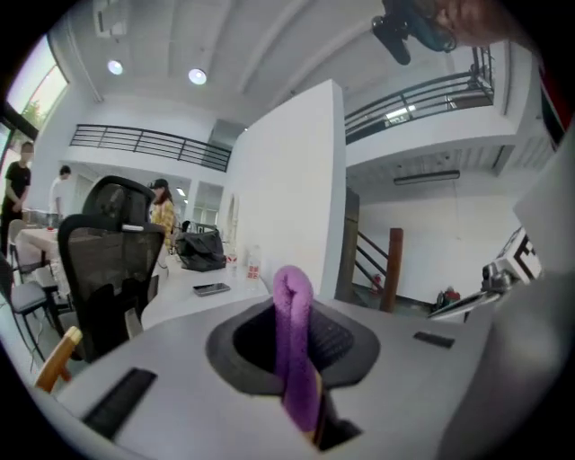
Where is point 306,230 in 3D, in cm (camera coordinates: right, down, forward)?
(7.7, 0.0, 59.4)

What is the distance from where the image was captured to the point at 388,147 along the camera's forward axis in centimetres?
152.6

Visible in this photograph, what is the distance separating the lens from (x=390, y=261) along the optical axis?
142.6 centimetres

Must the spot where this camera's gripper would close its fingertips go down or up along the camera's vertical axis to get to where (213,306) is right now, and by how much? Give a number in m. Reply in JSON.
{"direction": "down", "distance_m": 0.220}

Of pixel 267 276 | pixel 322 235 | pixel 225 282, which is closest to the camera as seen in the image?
pixel 322 235

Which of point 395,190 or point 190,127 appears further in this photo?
point 190,127

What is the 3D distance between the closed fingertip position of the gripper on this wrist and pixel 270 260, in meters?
0.74

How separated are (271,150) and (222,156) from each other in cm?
379.9

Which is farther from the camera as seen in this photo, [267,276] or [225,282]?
[267,276]

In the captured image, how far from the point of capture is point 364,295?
2542mm

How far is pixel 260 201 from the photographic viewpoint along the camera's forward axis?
1103 mm

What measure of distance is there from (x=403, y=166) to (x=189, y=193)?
5133 millimetres

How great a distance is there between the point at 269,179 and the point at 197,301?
0.91m

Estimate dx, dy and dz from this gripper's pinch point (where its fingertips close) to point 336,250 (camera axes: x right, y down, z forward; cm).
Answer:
(18.1, 2.7, 41.5)

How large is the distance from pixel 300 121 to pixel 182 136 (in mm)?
4524

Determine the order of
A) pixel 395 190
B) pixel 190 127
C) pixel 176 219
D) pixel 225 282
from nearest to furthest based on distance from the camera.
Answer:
pixel 225 282 < pixel 176 219 < pixel 395 190 < pixel 190 127

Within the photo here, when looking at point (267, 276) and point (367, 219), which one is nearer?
point (267, 276)

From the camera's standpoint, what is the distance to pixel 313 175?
0.60 metres

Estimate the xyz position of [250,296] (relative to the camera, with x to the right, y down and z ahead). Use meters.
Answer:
(-0.169, 0.288, 0.540)

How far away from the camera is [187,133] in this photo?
120.46 inches

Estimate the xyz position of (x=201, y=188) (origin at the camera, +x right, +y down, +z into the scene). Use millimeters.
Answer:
(-2688, -1297, 3648)

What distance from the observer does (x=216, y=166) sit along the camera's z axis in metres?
3.75

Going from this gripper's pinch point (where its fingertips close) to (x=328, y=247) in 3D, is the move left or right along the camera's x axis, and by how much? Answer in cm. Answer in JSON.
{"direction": "right", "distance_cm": 14.0}

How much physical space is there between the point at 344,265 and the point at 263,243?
22.42 inches

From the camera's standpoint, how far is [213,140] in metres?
3.81

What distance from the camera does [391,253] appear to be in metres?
1.44

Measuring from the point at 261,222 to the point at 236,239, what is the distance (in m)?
0.71
